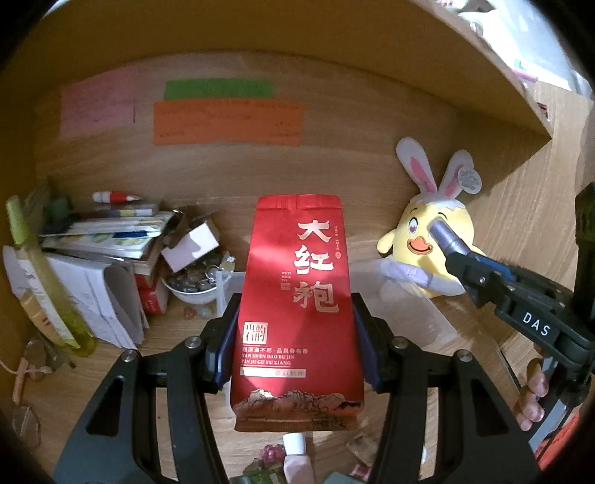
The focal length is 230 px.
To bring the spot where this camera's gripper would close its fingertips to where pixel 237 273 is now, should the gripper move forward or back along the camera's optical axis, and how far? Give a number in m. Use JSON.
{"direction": "forward", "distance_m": 0.135}

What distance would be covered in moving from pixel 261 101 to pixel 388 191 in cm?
26.3

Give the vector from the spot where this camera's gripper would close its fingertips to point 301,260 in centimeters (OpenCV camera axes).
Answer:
(0.3, -2.5, -1.2)

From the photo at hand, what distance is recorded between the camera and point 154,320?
0.26m

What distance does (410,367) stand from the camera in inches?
2.38

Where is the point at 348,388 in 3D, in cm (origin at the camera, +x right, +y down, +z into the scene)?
(2.1, 5.8, 7.6)

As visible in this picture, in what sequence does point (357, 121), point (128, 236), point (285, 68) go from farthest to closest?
point (357, 121), point (285, 68), point (128, 236)

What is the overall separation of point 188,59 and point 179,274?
286mm

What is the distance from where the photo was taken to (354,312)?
0.10 meters

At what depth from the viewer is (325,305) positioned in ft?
0.33

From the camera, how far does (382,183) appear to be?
1.230 ft

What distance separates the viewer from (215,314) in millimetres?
298

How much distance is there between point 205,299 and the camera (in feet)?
0.90

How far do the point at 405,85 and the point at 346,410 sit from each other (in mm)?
419

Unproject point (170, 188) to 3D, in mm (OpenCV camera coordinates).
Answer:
(-180, -74, 286)

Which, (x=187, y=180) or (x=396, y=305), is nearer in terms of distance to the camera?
(x=187, y=180)

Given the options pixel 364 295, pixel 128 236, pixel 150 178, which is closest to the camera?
pixel 128 236

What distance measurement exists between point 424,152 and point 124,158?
471mm

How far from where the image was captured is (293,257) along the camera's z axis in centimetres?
11.9

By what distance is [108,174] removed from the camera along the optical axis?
0.24 metres

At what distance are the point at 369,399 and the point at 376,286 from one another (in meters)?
0.19

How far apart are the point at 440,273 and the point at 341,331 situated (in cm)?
28.9

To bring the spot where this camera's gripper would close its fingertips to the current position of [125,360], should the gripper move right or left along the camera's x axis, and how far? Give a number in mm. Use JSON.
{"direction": "left", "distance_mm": 62}

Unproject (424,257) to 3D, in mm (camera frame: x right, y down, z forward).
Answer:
(201, 26, 319)

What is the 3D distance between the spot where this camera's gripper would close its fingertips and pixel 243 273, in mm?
150

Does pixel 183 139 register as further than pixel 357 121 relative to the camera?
No

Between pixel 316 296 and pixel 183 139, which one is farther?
pixel 183 139
